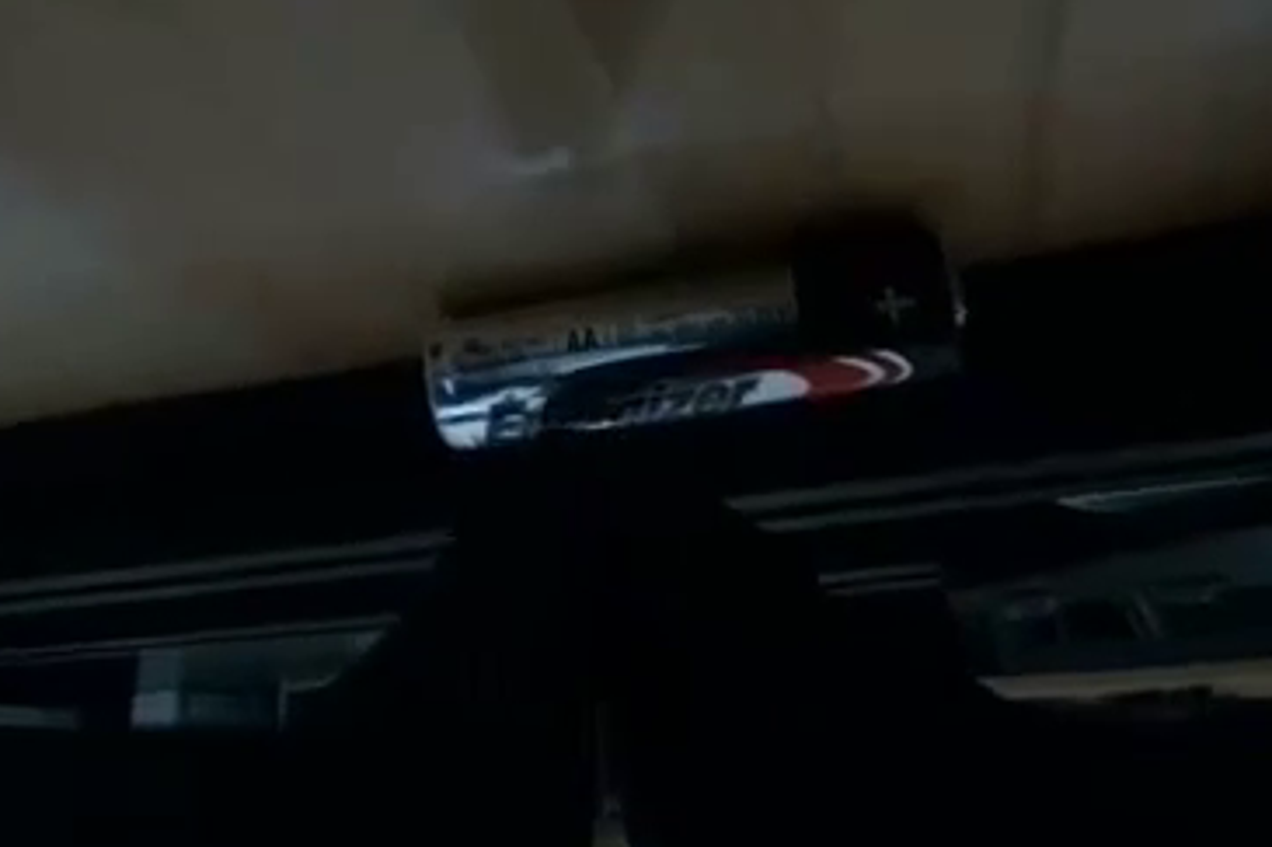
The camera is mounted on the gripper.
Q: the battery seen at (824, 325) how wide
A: 0.012 metres
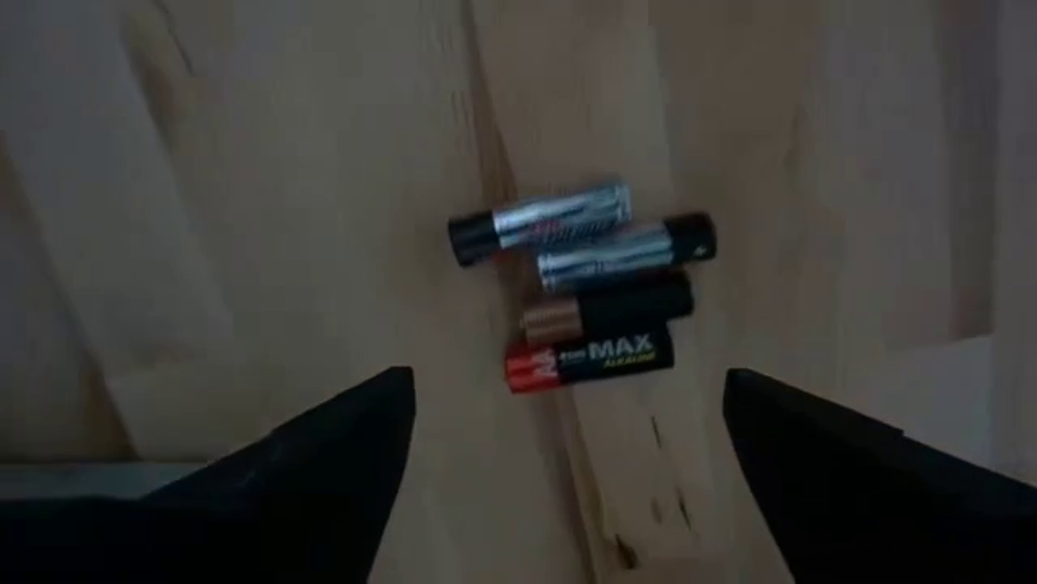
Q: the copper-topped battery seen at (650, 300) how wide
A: 0.012 metres
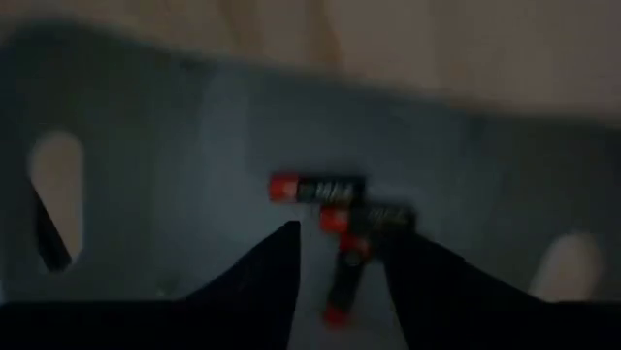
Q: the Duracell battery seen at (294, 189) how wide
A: 0.014 metres
